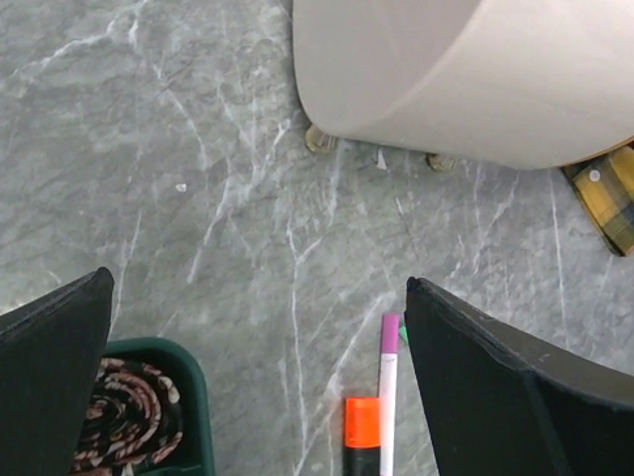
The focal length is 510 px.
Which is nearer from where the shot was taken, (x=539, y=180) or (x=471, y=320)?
(x=471, y=320)

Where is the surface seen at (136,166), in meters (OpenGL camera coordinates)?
(-0.123, 0.049, -0.338)

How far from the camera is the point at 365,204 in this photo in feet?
1.392

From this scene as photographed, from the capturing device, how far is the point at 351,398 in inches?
14.72

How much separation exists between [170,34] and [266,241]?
171 mm

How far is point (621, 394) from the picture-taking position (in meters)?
0.070

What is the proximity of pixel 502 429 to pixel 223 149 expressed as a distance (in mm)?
316

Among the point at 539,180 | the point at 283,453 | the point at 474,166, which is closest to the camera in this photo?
the point at 283,453

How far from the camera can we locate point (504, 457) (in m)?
0.088

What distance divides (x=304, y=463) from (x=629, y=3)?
0.325 metres

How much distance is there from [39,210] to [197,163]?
0.110 m

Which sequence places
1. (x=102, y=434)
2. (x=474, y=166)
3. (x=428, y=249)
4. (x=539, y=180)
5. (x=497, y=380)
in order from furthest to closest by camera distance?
(x=539, y=180), (x=474, y=166), (x=428, y=249), (x=102, y=434), (x=497, y=380)

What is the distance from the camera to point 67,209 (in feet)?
1.022

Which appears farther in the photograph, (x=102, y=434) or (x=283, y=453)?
(x=283, y=453)

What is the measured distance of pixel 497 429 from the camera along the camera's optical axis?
3.58 inches

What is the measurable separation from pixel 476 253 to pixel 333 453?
21.9 centimetres

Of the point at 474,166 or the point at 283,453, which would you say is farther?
the point at 474,166

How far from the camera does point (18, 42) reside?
317 mm

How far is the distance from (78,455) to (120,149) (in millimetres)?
192

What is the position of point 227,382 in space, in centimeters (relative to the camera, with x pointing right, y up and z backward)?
(-6.0, -9.7, -33.9)

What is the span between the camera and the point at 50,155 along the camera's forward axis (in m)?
0.313

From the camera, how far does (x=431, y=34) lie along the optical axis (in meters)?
0.248

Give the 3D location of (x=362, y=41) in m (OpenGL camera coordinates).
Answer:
(0.027, 0.117, -0.303)
